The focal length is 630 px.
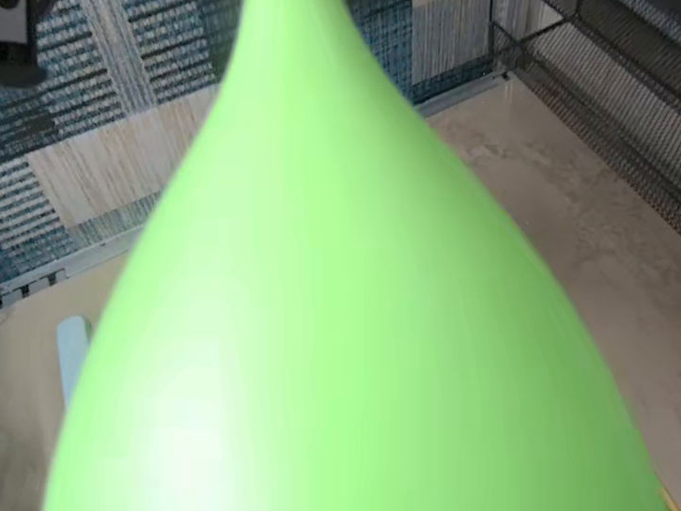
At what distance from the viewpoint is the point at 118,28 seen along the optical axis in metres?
0.60

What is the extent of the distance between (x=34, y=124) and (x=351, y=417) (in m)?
0.67

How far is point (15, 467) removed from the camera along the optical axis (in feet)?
1.86

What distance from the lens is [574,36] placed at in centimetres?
68.9

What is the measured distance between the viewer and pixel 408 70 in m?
0.81

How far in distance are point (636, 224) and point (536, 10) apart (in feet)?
0.94

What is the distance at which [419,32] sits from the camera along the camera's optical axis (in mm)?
777

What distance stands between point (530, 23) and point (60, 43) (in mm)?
558

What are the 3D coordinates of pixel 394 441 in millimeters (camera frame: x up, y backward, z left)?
(-15, -58, -5)

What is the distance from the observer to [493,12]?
2.672ft

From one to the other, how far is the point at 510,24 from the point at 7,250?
2.216 ft

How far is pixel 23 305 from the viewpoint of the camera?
26.33 inches

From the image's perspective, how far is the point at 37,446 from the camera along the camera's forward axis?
577mm

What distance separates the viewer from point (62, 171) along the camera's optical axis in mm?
684

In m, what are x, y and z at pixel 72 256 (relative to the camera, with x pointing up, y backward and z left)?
(0.001, -0.758, 0.322)

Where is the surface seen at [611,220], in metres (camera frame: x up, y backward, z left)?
(0.037, -0.663, -0.280)
